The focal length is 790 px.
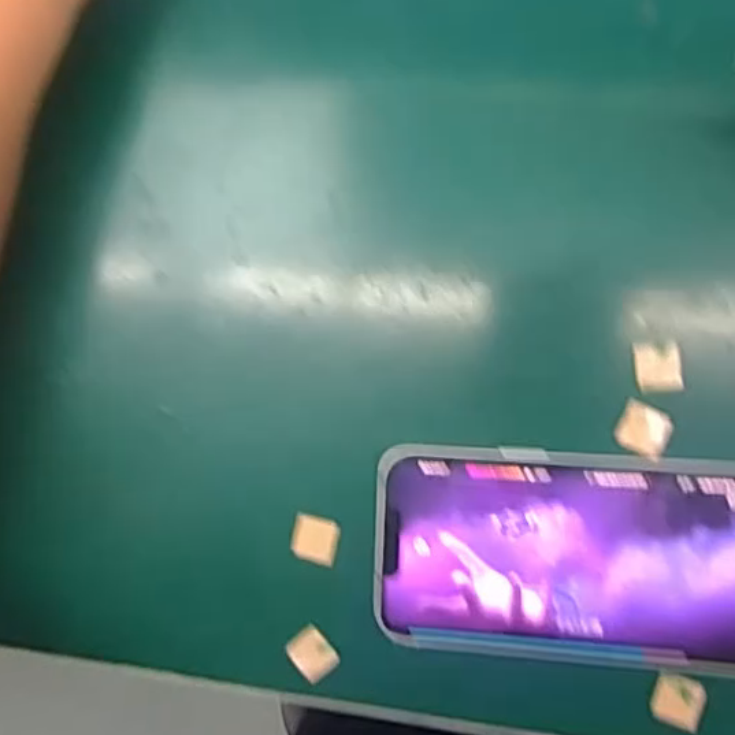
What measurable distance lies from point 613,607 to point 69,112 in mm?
282

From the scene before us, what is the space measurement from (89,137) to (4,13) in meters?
0.07

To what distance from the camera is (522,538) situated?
0.29m

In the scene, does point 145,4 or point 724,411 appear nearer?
point 724,411

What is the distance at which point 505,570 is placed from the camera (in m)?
0.29

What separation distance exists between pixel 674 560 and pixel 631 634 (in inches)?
1.20

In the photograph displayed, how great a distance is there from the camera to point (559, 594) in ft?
0.95

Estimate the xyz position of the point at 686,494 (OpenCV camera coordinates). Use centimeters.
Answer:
(11.3, 4.4, 28.0)

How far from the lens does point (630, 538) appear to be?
0.28 m

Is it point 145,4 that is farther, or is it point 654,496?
point 145,4

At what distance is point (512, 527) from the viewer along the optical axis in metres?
0.29

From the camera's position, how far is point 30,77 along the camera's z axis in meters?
0.28

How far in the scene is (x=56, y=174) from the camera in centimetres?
32.5

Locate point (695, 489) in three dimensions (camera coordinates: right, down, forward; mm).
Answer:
(116, 42, 279)

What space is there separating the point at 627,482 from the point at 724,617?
2.22 inches

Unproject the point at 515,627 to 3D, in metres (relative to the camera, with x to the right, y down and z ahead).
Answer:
(0.054, 0.094, 0.293)

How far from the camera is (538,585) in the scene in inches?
11.43

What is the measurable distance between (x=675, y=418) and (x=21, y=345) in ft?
0.87

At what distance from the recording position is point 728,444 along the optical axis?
28.2 centimetres

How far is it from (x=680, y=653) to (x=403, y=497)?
111 mm
